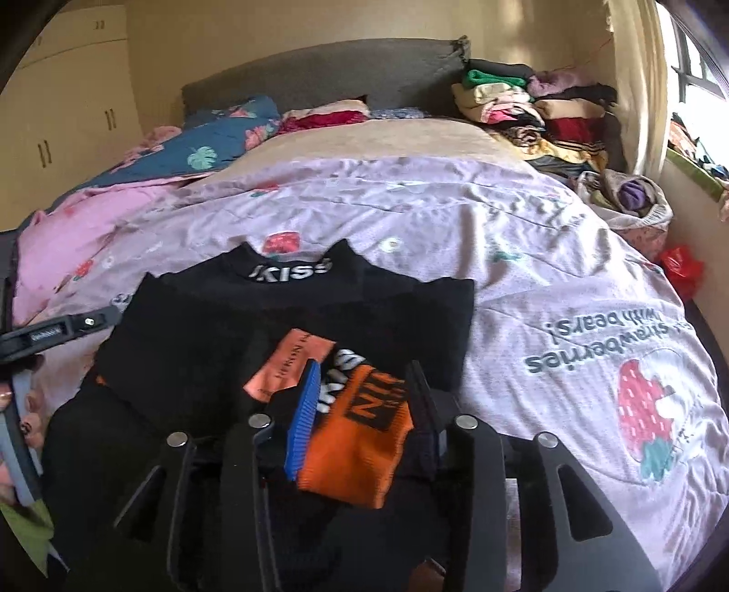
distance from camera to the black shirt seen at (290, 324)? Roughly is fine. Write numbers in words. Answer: Twenty-four centimetres.
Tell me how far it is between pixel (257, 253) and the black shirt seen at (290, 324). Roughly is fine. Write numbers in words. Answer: Fourteen centimetres.
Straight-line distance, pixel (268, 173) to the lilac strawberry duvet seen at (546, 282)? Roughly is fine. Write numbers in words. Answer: Fifty-five centimetres.
